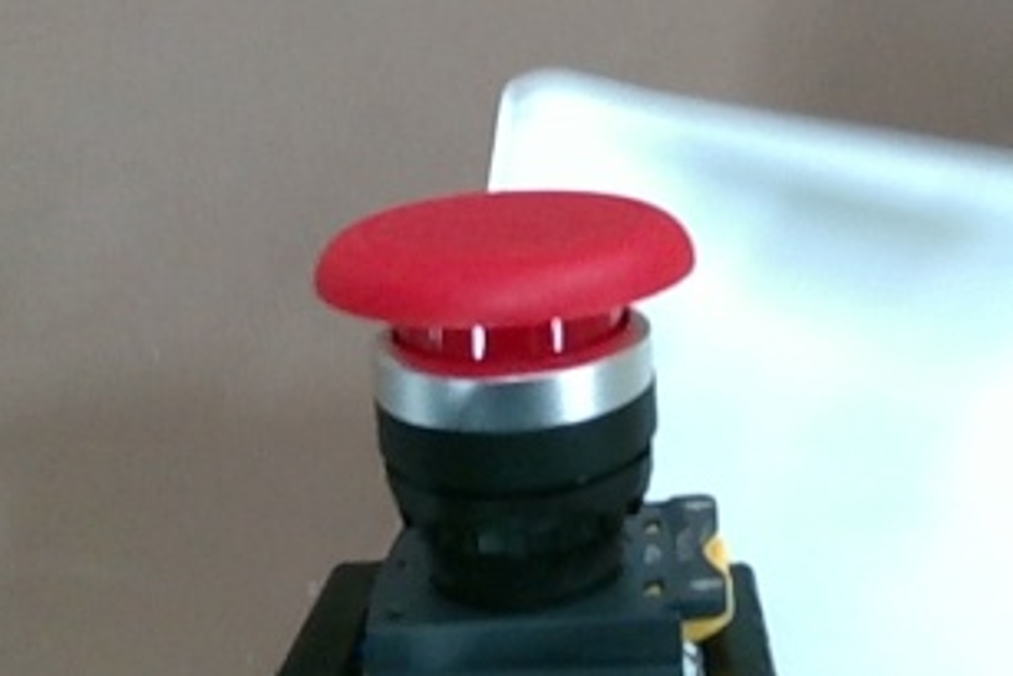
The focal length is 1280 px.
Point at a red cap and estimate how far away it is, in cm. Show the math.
Position in the image: (490, 281)
Edges: (318, 283), (668, 283)
Size in pixels = 668 − 318 = 350 px
Physical size ≈ 3.6 cm
Depth = focal length × physical size / size in pixels = 1280 × 3.6 / 350 = 13.2 cm
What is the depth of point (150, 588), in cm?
42.8
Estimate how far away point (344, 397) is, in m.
0.42
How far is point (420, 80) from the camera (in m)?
0.40
